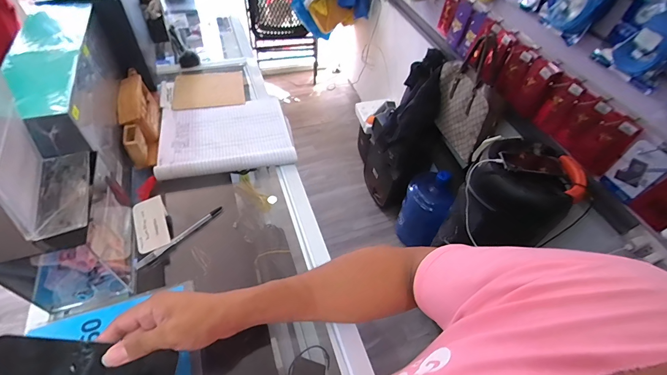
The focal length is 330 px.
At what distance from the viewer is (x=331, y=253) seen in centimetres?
172.3

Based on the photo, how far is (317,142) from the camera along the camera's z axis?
2219 millimetres

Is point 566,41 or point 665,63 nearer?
point 665,63

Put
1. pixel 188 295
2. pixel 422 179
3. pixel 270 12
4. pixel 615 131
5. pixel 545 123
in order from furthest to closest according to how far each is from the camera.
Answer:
pixel 270 12 → pixel 422 179 → pixel 545 123 → pixel 615 131 → pixel 188 295

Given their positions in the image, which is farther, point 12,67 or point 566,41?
point 566,41

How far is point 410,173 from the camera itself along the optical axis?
5.177 ft

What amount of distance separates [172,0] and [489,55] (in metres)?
1.282

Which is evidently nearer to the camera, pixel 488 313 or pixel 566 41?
pixel 488 313

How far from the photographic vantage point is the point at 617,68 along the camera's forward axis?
2.597 feet

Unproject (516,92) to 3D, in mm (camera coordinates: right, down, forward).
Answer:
(575, -299, 1025)

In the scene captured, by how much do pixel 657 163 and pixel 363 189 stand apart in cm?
134.7

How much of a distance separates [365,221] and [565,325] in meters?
1.582

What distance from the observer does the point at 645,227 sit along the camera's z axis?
0.806 meters

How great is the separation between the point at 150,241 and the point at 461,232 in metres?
0.912

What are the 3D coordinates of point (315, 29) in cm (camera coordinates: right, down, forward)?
(-11.4, -100.3, 207.7)

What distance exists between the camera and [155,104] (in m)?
0.679

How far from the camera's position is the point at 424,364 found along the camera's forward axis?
28.8cm

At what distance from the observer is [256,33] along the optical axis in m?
2.158

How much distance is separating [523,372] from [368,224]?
61.66 inches

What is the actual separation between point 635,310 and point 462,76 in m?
1.111

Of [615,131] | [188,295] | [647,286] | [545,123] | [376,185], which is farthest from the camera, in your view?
[376,185]

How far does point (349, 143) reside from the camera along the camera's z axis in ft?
7.337

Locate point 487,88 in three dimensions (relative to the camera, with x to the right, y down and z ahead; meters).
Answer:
(0.511, -0.327, 1.084)
